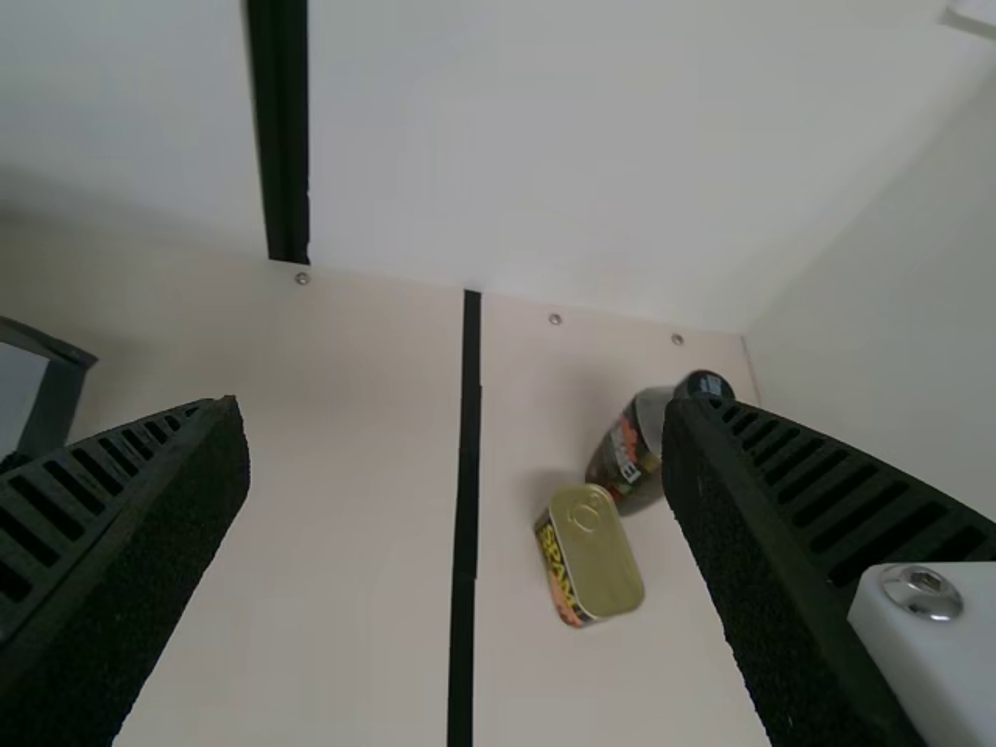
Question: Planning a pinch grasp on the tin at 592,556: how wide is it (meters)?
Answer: That'd be about 0.066 meters.

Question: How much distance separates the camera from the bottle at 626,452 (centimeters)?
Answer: Maybe 46.0 centimeters.

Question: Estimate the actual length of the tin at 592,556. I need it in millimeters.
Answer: I'd put the tin at 592,556 at 100 millimeters.

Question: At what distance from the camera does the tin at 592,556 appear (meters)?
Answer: 0.458 meters, roughly.

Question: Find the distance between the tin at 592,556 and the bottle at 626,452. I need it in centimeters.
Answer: ~8.2 centimeters

